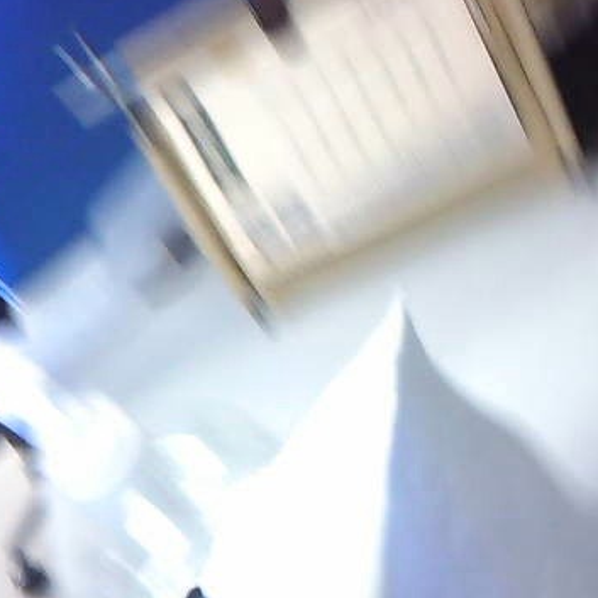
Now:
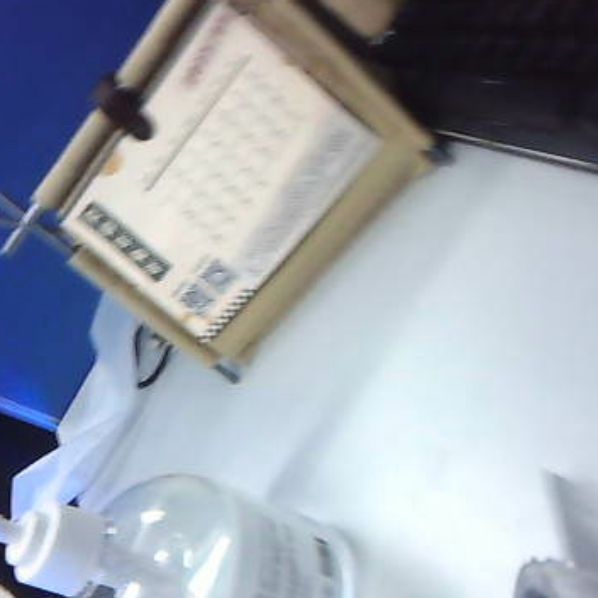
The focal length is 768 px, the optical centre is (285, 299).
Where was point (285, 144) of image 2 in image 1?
[423, 95]
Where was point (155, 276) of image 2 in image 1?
[220, 184]
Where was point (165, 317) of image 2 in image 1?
[216, 234]
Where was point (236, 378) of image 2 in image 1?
[266, 324]
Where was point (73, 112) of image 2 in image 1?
out of view
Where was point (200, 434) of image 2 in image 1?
[203, 365]
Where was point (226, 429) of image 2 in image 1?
[237, 370]
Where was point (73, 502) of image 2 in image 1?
hidden
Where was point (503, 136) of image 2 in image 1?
out of view
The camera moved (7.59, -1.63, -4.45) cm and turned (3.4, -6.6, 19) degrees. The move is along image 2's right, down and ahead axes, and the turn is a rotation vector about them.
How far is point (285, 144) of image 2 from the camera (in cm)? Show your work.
Same point in image 1: (423, 95)
Lens distortion: small
With the camera's turn undone = (423, 95) rotated by (-3.4, 6.6, -19) degrees = (444, 90)
Shift in x = 444 - 285 = 159 px
Pixels from centre = 444 - 285 = 159 px
Depth = (focal length · move right - pixels from centre · move ahead) / shift = (768 · 7.59 - 159 · (-4.45)) / 159 = (5829.12 - (-707.55)) / 159 = 6536.67 / 159 = 41.1 cm
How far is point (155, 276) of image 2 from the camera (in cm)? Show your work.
Same point in image 1: (220, 184)
Lens distortion: small
With the camera's turn undone = (220, 184) rotated by (-3.4, 6.6, -19) degrees = (281, 243)
Shift in x = 281 - 155 = 126 px
Pixels from centre = 281 - 285 = -4 px
Depth = (focal length · move right - pixels from centre · move ahead) / shift = (768 · 7.59 - (-4) · (-4.45)) / 126 = (5829.12 - 17.8) / 126 = 5811.32 / 126 = 46.1 cm
